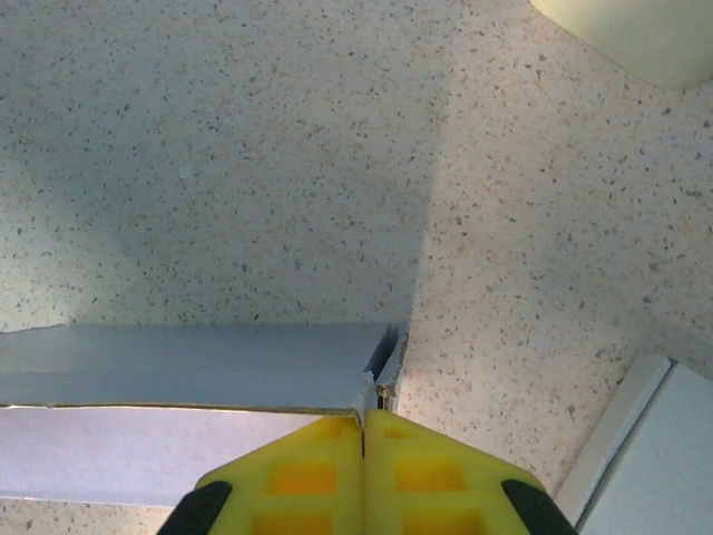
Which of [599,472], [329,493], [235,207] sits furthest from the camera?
[235,207]

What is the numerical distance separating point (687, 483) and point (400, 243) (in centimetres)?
16.5

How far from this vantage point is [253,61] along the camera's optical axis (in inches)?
10.66

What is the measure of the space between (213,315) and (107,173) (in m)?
0.12

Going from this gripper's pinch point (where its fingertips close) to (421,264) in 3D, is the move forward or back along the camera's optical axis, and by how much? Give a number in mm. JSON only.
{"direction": "forward", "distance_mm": 145}

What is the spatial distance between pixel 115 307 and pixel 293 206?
124 millimetres

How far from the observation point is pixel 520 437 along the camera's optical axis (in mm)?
219

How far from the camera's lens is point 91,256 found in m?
0.27

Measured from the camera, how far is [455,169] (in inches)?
9.56

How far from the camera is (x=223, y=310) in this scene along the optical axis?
25.0cm

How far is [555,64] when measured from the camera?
0.798ft

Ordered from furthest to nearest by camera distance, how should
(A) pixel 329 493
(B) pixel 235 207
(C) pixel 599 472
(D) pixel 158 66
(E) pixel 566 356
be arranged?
(D) pixel 158 66 → (B) pixel 235 207 → (E) pixel 566 356 → (C) pixel 599 472 → (A) pixel 329 493

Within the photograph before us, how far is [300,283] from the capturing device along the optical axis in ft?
0.81

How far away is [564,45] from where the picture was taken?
0.24 metres

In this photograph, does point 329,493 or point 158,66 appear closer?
point 329,493

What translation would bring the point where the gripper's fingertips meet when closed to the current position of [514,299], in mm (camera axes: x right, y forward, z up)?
(80, 136, 20)

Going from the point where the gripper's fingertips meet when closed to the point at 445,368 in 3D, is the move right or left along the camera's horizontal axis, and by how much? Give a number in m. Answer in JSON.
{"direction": "right", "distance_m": 0.044}

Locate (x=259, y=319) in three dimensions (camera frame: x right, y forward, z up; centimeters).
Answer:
(-5.6, 24.7, -2.7)

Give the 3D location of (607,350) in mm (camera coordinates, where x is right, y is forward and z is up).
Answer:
(126, 219, -40)

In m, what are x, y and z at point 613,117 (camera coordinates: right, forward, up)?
(0.139, 0.235, 0.084)

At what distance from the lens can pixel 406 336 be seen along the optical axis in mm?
228

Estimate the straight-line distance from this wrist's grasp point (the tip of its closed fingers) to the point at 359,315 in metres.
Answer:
0.15

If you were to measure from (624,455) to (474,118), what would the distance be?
18.2cm

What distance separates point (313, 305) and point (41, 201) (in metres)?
0.19

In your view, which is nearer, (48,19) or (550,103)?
(550,103)

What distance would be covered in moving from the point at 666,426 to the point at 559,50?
201 millimetres

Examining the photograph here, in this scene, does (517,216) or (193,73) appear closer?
(517,216)
